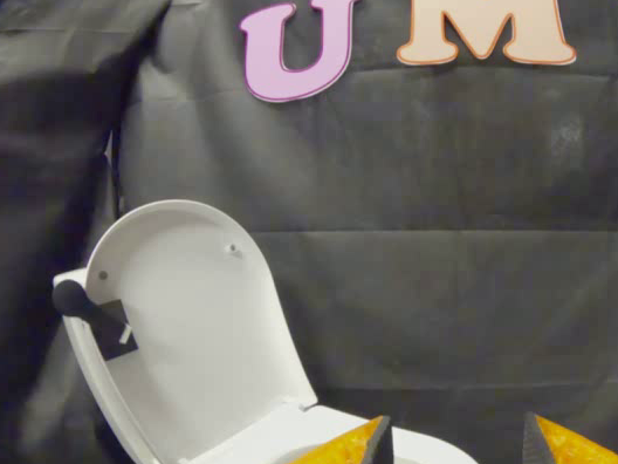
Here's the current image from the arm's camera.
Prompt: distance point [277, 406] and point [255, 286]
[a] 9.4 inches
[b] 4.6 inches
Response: a

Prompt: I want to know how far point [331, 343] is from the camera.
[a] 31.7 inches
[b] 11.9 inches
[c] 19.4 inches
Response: a

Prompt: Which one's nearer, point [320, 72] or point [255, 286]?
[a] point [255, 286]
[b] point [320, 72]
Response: a

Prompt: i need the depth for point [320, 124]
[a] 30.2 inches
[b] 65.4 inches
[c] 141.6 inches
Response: a

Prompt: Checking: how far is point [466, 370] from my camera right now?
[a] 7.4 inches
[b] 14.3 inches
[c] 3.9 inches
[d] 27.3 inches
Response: d

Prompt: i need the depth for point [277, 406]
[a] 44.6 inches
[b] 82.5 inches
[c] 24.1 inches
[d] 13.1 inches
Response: c

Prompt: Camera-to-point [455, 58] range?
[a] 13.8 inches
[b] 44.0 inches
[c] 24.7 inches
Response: c

